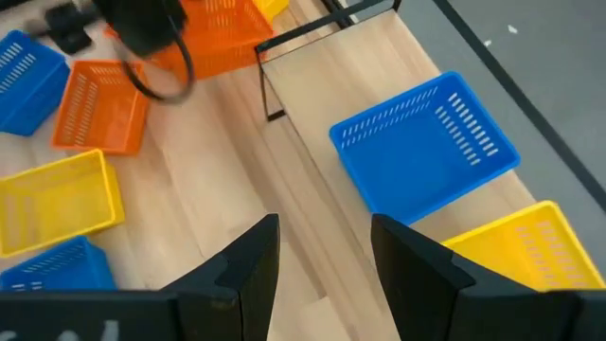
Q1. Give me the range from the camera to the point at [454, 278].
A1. About 6.2 cm.

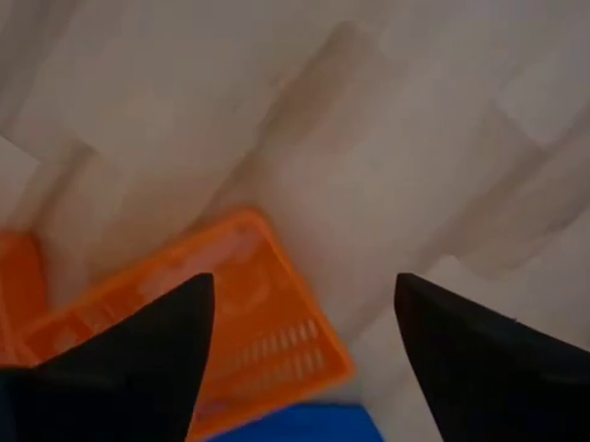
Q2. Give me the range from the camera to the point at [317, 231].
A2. About 24.8 cm.

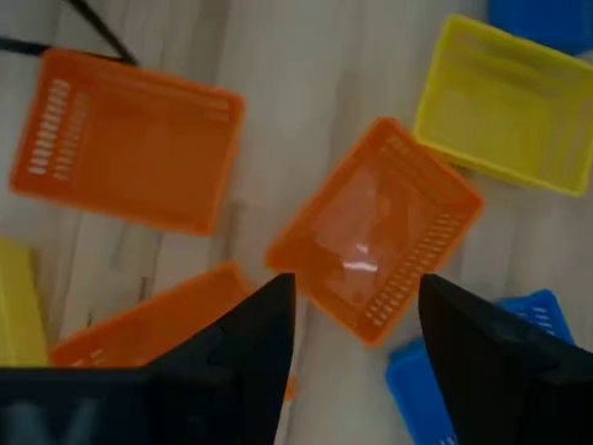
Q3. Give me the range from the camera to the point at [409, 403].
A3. About 32.0 cm.

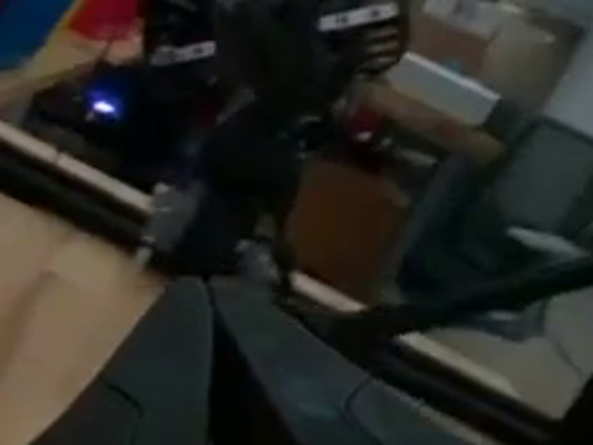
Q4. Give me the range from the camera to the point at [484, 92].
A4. About 245.3 cm.

